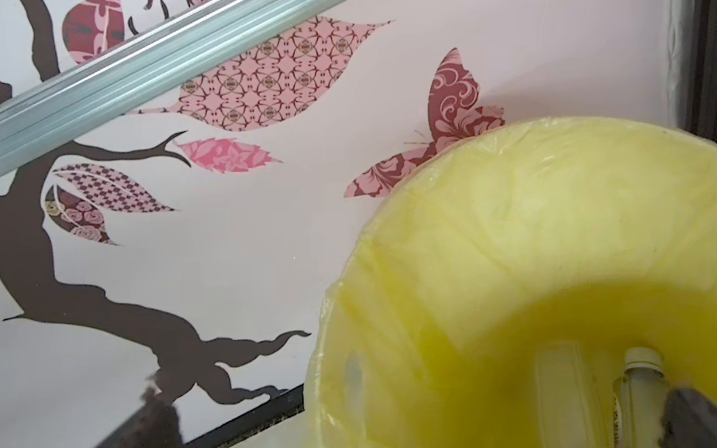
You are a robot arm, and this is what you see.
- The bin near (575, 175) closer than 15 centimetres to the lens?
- nope
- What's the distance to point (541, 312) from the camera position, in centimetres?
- 45.0 centimetres, roughly.
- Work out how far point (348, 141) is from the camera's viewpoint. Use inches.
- It's 17.7 inches away.
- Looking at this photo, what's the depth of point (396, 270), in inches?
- Its depth is about 13.5 inches.
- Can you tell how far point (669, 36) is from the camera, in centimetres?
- It's 43.1 centimetres away.
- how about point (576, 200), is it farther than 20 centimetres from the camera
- yep
